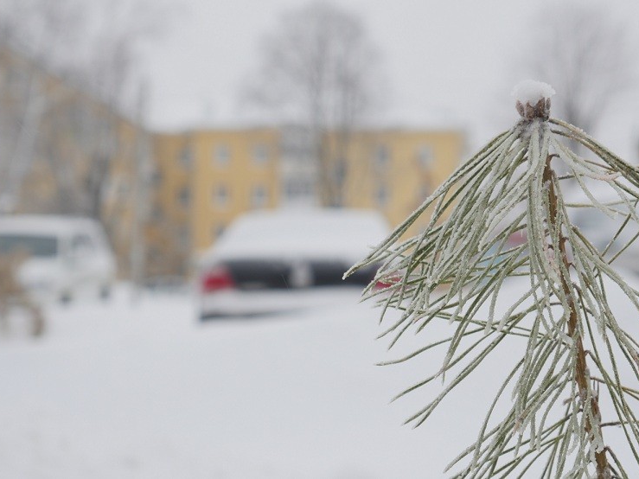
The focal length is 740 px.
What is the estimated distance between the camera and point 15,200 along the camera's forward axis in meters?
31.2

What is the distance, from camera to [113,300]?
16006 millimetres

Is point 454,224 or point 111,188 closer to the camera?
point 454,224

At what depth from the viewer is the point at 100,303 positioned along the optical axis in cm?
1467

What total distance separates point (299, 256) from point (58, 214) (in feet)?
107

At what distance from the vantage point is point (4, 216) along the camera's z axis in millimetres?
26927

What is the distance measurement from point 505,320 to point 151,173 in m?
54.3

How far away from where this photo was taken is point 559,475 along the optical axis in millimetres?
955

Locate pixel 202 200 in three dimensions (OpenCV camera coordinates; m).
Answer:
(-8.50, -2.86, 53.90)

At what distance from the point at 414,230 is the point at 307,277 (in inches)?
71.7

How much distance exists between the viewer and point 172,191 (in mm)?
54696

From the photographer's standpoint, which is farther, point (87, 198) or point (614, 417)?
point (87, 198)

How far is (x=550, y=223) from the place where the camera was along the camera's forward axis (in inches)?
37.0

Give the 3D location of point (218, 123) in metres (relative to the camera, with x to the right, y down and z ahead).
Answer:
(-7.32, -8.42, 53.61)

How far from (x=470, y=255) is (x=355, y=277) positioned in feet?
15.4

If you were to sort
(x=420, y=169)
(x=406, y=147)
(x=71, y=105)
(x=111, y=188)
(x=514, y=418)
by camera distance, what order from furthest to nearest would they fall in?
(x=406, y=147) → (x=111, y=188) → (x=71, y=105) → (x=420, y=169) → (x=514, y=418)

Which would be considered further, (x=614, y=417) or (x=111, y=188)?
(x=111, y=188)

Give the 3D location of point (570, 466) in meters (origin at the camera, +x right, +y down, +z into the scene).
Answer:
(0.59, 0.53, 1.75)

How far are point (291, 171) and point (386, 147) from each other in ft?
43.4

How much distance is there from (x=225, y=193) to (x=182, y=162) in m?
4.02

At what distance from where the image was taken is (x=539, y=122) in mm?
971

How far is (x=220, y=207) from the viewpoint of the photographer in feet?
177

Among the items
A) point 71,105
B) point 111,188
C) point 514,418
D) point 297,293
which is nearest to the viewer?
point 514,418
